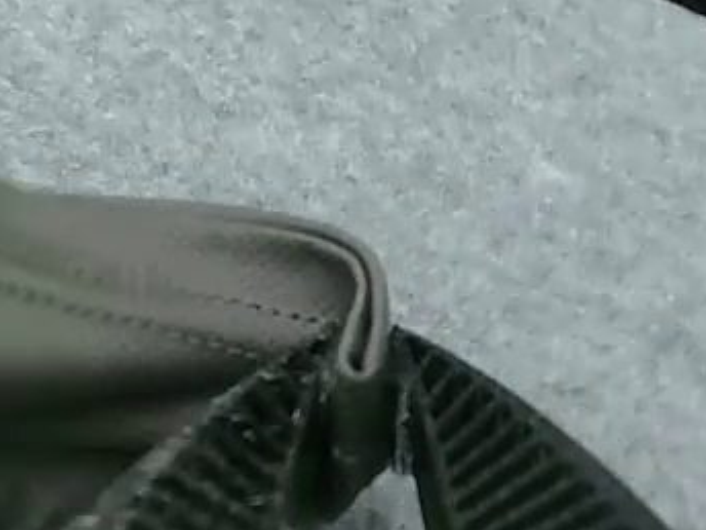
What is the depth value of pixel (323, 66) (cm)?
It's 26.3 cm away.
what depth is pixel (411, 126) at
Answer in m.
I'd say 0.259 m.
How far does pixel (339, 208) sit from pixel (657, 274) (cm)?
Approximately 9.0 cm.
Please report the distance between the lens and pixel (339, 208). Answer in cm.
About 23.6 cm.
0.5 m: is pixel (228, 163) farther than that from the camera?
no
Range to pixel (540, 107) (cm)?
Somewhere near 27.8 cm.
